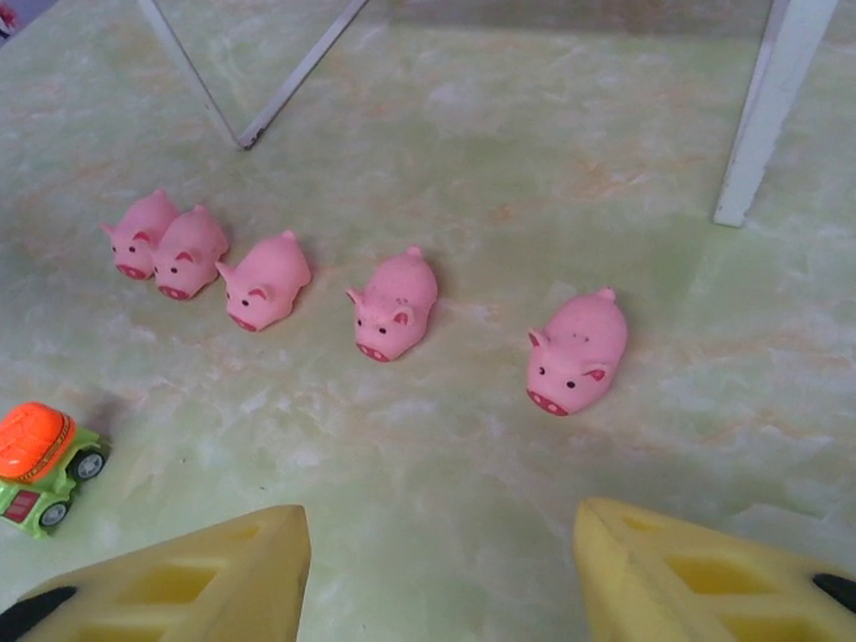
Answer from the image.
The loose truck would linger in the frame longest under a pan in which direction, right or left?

Left

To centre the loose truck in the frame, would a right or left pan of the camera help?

Left

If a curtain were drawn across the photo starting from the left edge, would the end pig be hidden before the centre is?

No

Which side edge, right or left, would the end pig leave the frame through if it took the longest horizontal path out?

Left

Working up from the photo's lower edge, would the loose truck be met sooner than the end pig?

Yes

